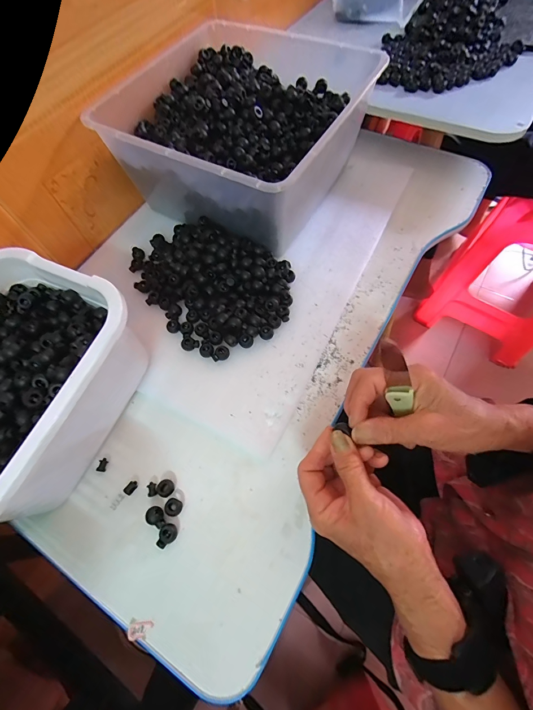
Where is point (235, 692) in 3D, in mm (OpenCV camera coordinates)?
(-27, 288, 276)

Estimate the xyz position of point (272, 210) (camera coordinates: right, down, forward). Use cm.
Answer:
(0.7, -16.4, 36.6)

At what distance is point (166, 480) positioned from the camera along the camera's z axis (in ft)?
1.14

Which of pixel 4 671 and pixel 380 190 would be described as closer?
pixel 380 190

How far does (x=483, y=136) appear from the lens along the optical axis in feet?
1.54

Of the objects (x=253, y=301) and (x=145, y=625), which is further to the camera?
(x=253, y=301)

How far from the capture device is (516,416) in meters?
0.27

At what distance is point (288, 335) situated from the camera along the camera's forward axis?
41.3 centimetres

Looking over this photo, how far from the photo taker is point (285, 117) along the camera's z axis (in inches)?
17.36

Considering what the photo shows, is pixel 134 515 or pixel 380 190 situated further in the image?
pixel 380 190

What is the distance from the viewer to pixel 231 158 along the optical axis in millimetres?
435

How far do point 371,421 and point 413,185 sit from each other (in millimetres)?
429

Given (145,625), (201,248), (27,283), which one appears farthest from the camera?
(201,248)

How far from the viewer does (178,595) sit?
1.016 ft

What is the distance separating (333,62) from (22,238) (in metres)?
0.49

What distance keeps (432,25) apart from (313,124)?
0.40 metres

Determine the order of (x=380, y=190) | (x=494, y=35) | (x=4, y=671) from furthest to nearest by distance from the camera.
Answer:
(x=4, y=671), (x=494, y=35), (x=380, y=190)

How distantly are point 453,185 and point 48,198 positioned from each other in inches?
23.54

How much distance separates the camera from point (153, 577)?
1.041 ft

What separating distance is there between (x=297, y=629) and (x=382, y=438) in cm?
80.3

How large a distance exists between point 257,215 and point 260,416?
23.9 cm

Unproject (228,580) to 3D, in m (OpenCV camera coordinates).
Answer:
(-0.037, 0.219, 0.314)

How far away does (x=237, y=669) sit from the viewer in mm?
282
